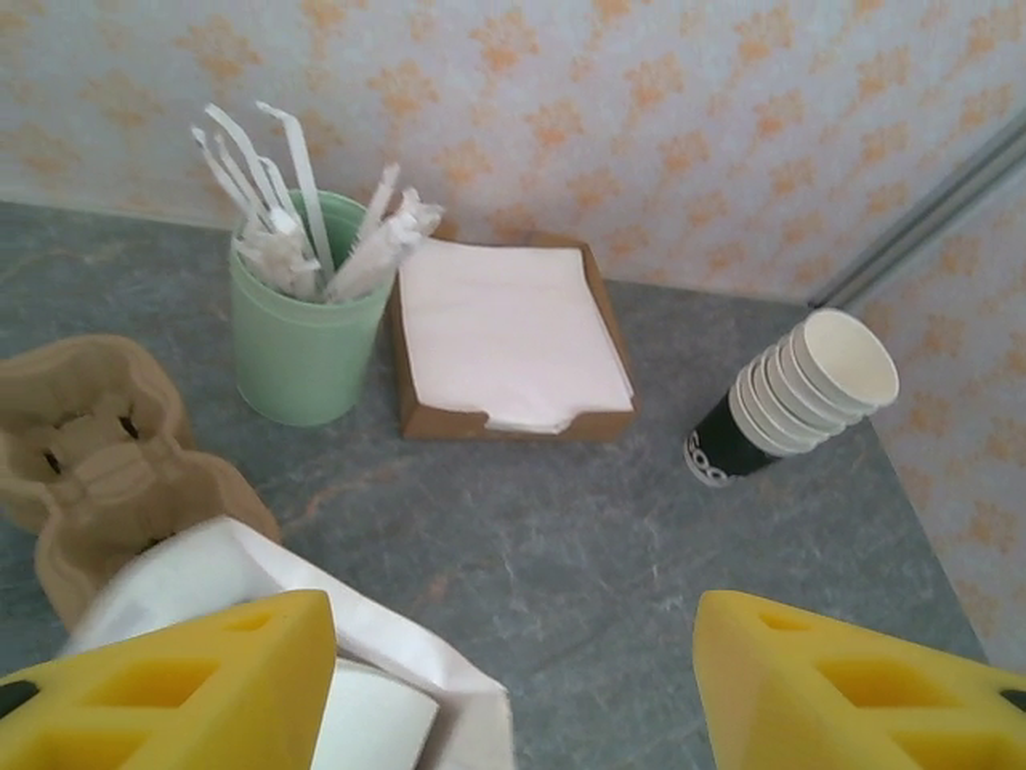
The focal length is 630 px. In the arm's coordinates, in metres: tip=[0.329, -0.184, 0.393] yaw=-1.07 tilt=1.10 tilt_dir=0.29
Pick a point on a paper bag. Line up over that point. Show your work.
Paper bag: at (218, 565)
Going straight down, the gripper lands at: (289, 768)
Error right in the image ≈ -0.052 m
Error up in the image ≈ 0.044 m
Image right, in the arm's axes = (cos(yaw), sin(yaw)) = (cos(-1.07), sin(-1.07)) = (0.480, -0.877)
Image up, in the arm's axes = (-sin(yaw), cos(yaw)) = (0.877, 0.480)
Move = error right × image right + error up × image up = -0.052 × (0.480, -0.877) + 0.044 × (0.877, 0.480) = (0.014, 0.067) m
New position = tip + move = (0.329, -0.184) + (0.014, 0.067) = (0.343, -0.117) m
Distance to move = √(0.014² + 0.067²) = 0.068 m
Already lined up (within 0.02 m)? 0.068 ≥ 0.02, so no
